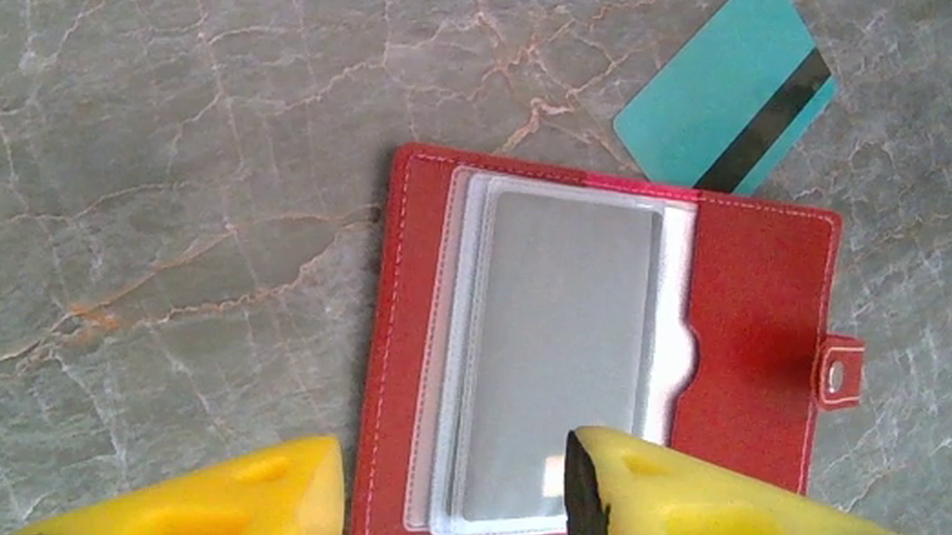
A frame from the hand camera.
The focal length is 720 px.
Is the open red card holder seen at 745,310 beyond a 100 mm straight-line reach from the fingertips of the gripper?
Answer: yes
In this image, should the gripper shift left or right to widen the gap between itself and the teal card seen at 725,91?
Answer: left
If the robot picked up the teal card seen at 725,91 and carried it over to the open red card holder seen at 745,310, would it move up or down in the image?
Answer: down
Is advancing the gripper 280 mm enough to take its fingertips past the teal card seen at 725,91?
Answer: yes
